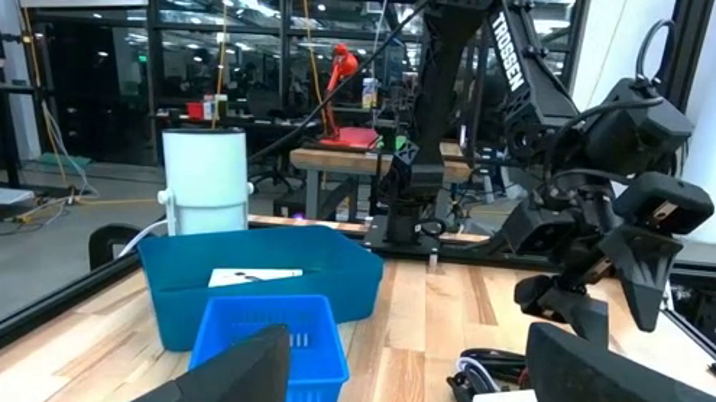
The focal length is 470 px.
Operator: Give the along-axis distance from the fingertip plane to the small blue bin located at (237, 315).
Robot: 31.2cm
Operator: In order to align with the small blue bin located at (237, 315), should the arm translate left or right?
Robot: Left
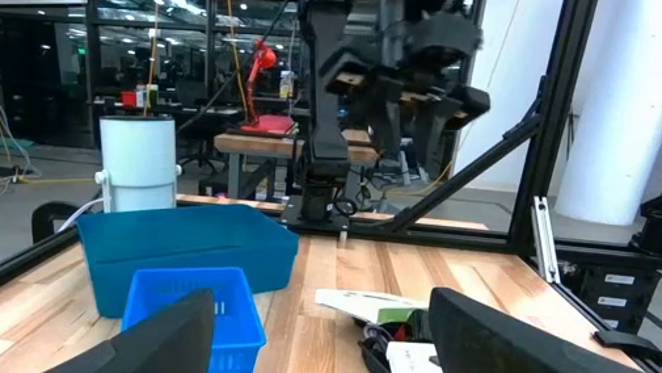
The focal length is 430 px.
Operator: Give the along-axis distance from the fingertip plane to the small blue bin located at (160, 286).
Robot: 30.8cm
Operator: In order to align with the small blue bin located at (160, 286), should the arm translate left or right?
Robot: Left
